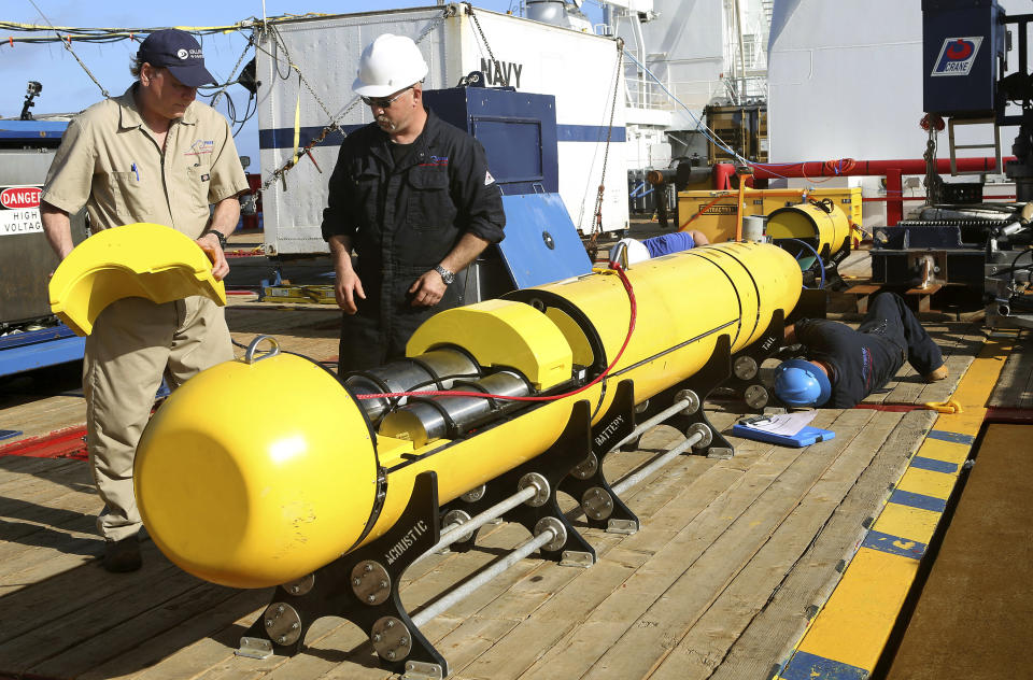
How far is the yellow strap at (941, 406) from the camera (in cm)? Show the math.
Endpoints: (927, 409), (959, 404)
Physical size: about 18.5 cm
Size in the image = sqrt((959 - 927)^2 + (409 - 404)^2) = 32 px
Focal length: about 1010 px
Distance from the camera = focal length * physical size / size in the image = 1010 * 18.5 / 32 = 583.9 cm
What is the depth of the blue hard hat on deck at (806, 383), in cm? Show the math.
Endpoints: (773, 385), (831, 384)
Physical size: about 32.7 cm
Size in the image = sqrt((831 - 773)^2 + (385 - 384)^2) = 58 px
Distance from the camera = focal length * physical size / size in the image = 1010 * 32.7 / 58 = 569.4 cm
